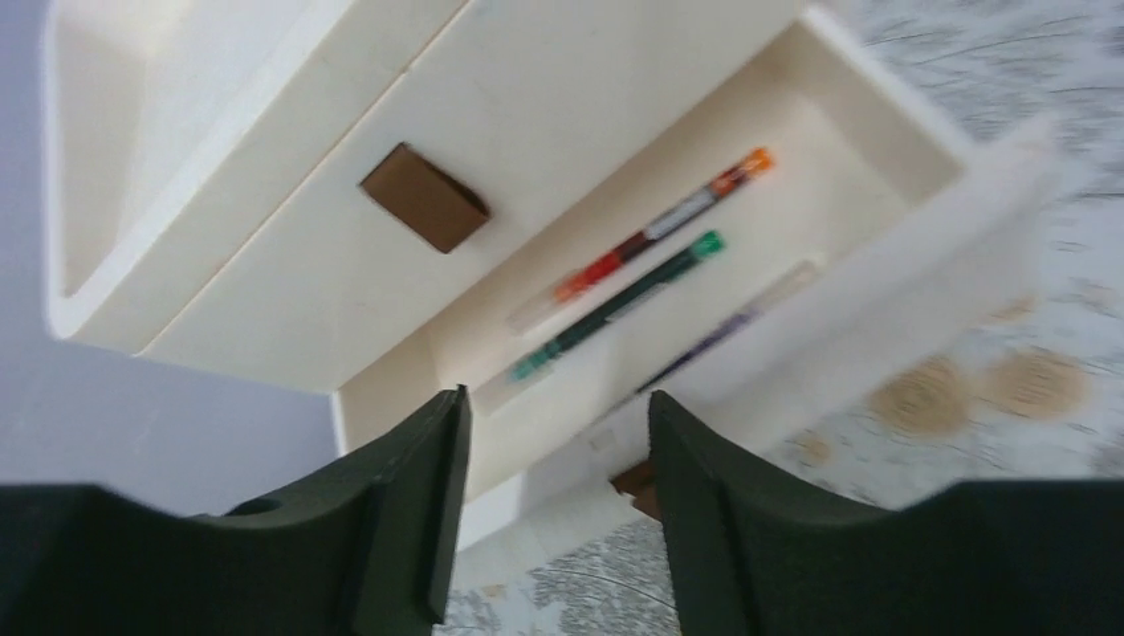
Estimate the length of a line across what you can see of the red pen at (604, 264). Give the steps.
Physical span: about 14.2 cm
Edge pixels: (510, 327), (769, 155)
Span in the image = sqrt((769 - 510)^2 + (327 - 155)^2) = 311 px
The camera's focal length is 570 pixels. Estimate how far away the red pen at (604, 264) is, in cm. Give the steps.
Distance = focal length * physical span / span in the image = 570 * 14.2 / 311 = 26.0 cm
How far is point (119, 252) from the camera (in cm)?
17.2
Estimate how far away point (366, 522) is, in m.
0.081
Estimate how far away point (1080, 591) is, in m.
0.032
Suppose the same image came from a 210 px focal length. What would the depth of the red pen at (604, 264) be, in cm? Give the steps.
Distance = focal length * physical span / span in the image = 210 * 14.2 / 311 = 9.6 cm
